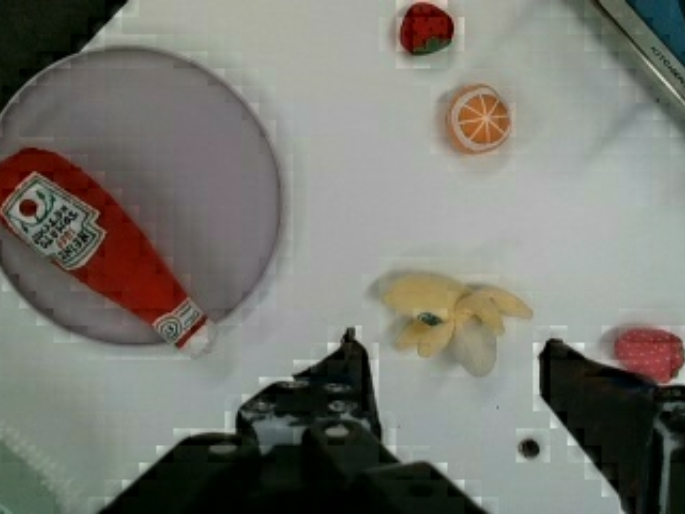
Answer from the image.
Distance, point (176, 204) to point (390, 219), in centimeters?
19 centimetres
dist point (405, 253) to point (332, 159), in centimeters?
10 centimetres
How far off is the banana from whoever took this picture, in centimeters?
57 centimetres
